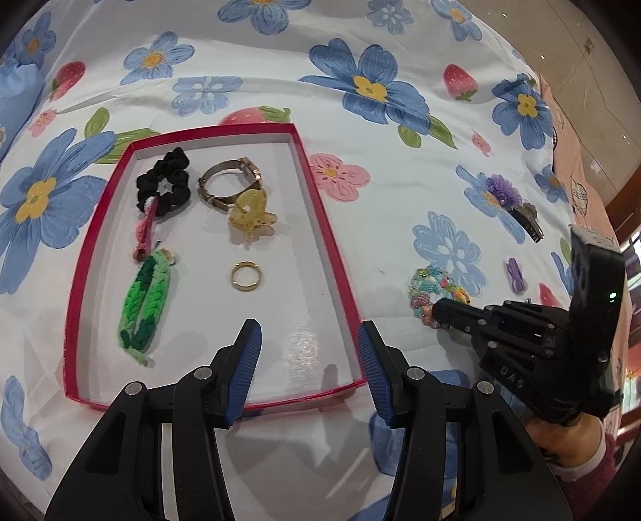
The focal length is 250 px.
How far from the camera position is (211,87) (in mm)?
288

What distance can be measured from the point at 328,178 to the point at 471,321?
19.9cm

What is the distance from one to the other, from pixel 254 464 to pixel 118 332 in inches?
4.94

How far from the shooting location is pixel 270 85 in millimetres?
310

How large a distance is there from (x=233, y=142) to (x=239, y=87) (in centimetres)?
13.1

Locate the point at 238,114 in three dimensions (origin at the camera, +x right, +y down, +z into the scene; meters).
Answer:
(-0.099, -0.210, 0.291)

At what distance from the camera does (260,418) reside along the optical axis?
12.8 cm

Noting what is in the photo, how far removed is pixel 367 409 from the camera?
0.144m

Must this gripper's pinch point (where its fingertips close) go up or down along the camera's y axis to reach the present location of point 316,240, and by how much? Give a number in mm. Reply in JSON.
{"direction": "up", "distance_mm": 54}

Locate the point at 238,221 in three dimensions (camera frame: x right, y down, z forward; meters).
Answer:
(-0.057, -0.034, 0.195)

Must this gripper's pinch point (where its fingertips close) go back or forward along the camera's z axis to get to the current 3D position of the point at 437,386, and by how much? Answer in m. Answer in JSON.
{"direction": "back", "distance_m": 0.063}

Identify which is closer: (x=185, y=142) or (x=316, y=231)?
(x=316, y=231)

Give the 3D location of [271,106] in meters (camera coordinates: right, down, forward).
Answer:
(-0.054, -0.226, 0.301)

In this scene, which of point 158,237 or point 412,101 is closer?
point 158,237

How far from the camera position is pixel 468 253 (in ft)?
0.818

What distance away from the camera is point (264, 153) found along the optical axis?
26.5 cm

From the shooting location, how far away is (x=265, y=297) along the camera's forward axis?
0.585ft

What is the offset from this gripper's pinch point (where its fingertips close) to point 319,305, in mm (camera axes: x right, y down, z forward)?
(8, -4, 51)

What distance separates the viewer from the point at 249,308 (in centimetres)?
17.2

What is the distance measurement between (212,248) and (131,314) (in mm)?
85

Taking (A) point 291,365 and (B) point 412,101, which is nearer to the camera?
(A) point 291,365

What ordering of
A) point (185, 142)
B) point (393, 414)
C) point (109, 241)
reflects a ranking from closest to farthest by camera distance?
point (393, 414), point (109, 241), point (185, 142)

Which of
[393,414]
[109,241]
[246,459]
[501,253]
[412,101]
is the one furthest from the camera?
[412,101]

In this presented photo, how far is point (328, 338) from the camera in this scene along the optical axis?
169 millimetres

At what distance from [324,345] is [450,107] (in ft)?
2.010

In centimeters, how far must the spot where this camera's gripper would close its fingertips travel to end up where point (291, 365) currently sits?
4.3

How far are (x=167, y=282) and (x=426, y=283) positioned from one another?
0.223m
